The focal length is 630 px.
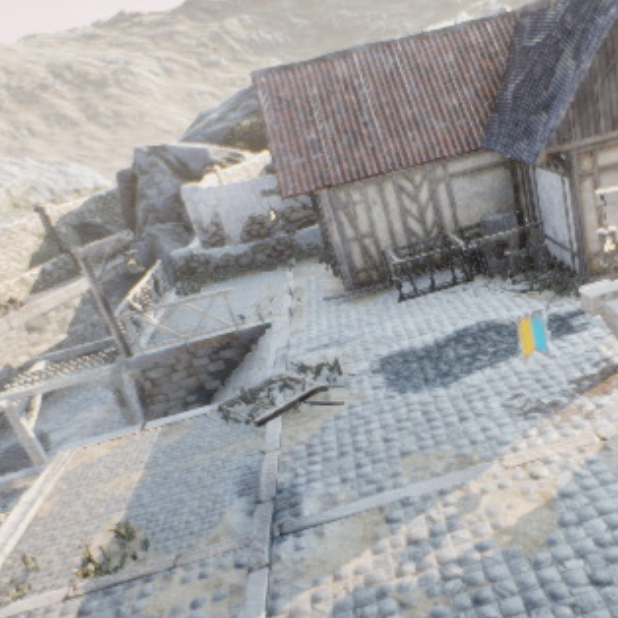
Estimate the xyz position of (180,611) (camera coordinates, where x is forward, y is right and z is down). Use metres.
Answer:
(7.73, -1.48, 3.64)

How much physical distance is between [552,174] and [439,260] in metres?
4.34

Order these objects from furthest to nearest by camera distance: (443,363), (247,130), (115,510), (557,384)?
1. (247,130)
2. (443,363)
3. (115,510)
4. (557,384)

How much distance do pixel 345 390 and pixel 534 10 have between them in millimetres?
11768

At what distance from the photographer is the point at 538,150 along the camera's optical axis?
1223cm

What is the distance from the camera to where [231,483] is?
10.2 meters

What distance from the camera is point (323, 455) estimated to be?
1004 cm

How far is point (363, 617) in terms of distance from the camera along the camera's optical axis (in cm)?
660

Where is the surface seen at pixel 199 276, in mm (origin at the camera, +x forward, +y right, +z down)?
(24127, -3681, -1074)

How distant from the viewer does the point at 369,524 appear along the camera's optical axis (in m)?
8.04

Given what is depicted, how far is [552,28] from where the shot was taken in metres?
14.4

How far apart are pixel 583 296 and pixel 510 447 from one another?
3697mm

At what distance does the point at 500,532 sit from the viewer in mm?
7052

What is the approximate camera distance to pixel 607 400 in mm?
8875

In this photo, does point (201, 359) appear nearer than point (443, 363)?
No

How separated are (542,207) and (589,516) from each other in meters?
10.2

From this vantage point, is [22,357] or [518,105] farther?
[22,357]

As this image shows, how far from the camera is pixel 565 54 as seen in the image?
1291 centimetres

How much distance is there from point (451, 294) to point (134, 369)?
28.3 feet

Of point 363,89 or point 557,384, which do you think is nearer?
point 557,384

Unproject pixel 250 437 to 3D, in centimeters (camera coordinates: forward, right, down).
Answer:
(1148, -95, 232)

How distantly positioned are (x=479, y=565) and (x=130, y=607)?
4.37 m

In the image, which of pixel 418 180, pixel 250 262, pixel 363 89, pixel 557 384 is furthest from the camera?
pixel 250 262
